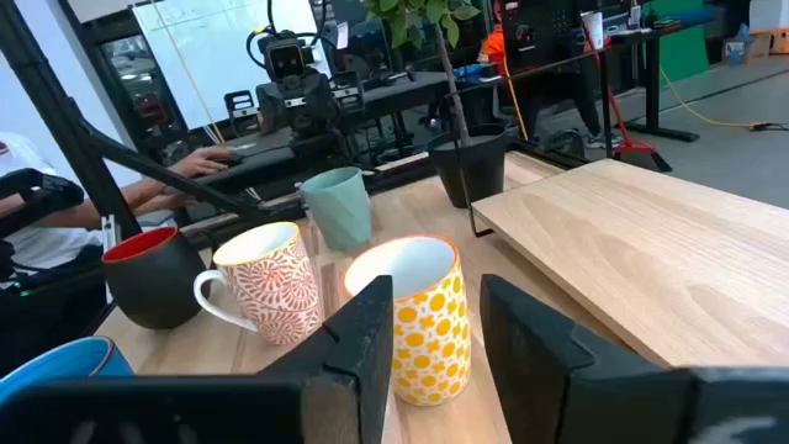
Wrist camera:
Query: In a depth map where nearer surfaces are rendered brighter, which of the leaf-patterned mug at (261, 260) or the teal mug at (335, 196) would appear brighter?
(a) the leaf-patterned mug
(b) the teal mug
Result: (a) the leaf-patterned mug
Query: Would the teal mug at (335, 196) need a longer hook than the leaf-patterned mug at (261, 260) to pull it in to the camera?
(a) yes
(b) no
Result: (a) yes
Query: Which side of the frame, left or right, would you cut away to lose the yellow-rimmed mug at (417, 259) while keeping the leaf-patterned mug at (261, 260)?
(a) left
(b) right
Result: (b) right
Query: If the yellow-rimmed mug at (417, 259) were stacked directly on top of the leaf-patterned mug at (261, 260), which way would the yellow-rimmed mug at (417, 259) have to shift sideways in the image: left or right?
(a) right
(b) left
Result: (b) left
